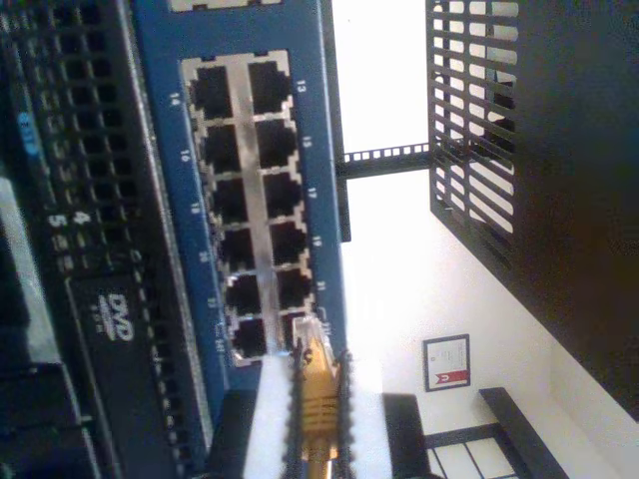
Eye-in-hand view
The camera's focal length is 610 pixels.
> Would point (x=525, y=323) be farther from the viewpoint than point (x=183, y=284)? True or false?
true
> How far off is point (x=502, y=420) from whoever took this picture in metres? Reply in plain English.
In this image, the depth of point (x=502, y=420) is roughly 4.72 metres.
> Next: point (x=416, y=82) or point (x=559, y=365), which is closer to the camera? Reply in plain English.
Measured from the camera, the closer of point (x=416, y=82) and point (x=559, y=365) is point (x=416, y=82).
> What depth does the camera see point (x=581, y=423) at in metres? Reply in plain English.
In camera coordinates, point (x=581, y=423) has a depth of 4.53 metres.
